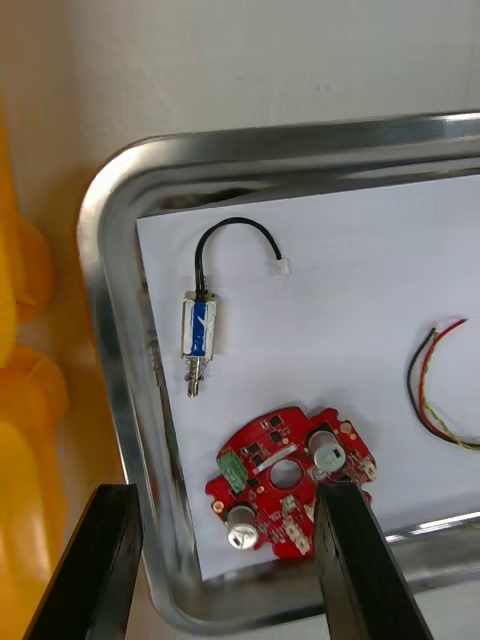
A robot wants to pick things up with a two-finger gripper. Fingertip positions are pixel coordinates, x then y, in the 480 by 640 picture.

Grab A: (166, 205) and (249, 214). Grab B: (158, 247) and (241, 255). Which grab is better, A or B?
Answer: B

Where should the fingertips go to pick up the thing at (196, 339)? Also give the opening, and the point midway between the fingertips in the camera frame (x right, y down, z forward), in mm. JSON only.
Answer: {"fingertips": [[158, 307], [236, 314]], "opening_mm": 38, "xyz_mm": [-16, 0, 190]}

